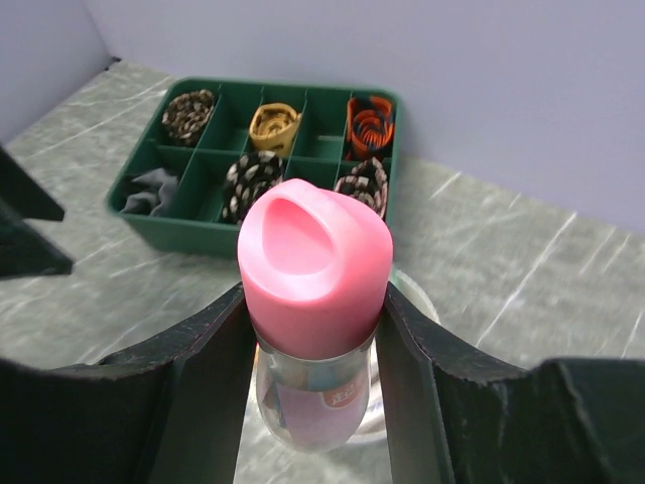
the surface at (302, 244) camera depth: 10.4 cm
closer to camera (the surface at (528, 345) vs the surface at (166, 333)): The surface at (166, 333)
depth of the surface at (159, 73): 68.6 cm
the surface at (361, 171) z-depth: 45.6 cm
